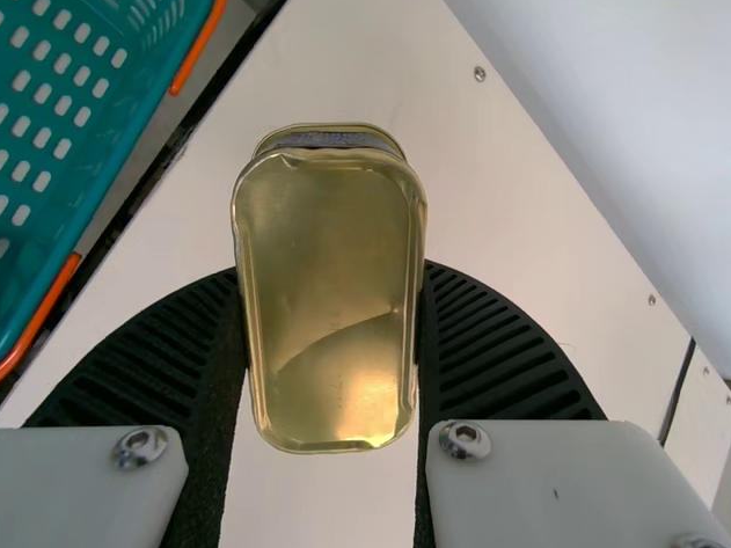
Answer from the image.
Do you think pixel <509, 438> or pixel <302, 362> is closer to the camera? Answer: Pixel <509, 438>
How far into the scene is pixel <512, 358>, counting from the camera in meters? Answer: 0.092 m
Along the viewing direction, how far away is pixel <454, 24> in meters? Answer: 0.405 m
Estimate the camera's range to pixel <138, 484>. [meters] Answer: 0.061 m
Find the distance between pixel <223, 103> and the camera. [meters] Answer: 0.301 m
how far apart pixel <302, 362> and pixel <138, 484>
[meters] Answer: 0.062 m
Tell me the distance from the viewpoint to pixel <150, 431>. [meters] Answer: 0.068 m
